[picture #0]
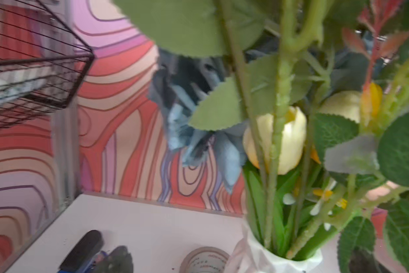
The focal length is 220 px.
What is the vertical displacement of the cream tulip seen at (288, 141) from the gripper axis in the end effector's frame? up by 3.4 cm
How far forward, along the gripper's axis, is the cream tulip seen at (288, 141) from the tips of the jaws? 3.6 cm
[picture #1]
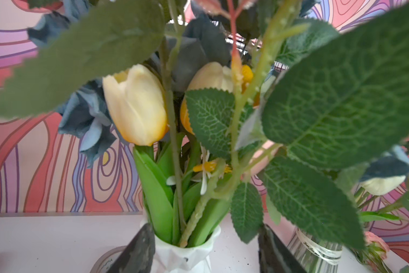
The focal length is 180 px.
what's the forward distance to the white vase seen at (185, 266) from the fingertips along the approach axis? 1.5 cm
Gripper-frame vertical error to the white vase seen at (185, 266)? down by 5.7 cm
